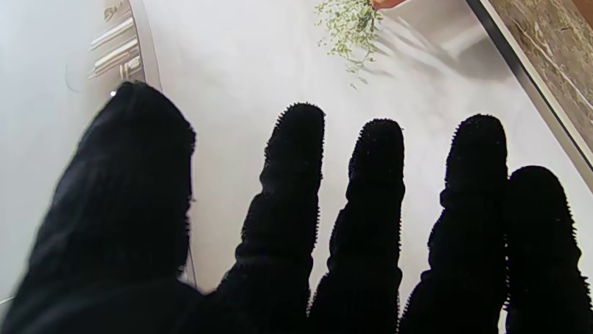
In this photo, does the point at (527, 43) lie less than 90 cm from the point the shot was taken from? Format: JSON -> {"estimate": true}
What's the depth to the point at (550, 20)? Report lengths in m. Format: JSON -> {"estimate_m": 0.387}
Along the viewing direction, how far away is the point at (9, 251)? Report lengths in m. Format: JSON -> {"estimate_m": 0.939}
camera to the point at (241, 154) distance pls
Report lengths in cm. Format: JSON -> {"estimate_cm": 77.2}
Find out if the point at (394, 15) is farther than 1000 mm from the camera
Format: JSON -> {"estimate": false}
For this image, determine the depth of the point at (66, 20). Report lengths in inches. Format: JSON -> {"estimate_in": 42.0}
